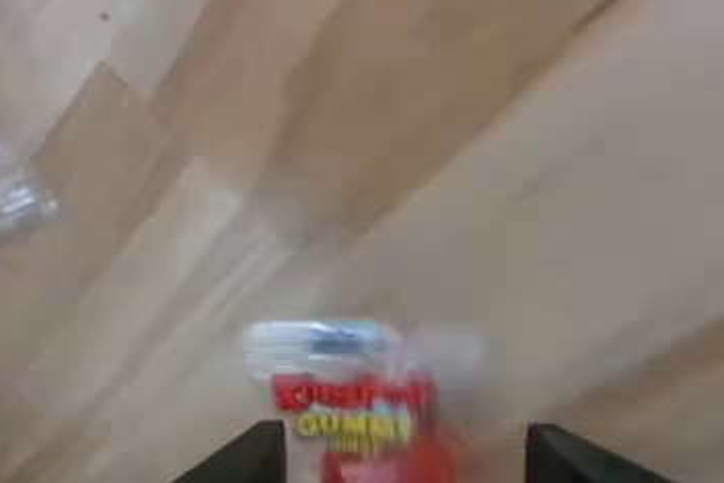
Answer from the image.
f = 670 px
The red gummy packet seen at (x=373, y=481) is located 14 millimetres from the end effector's fingertips.
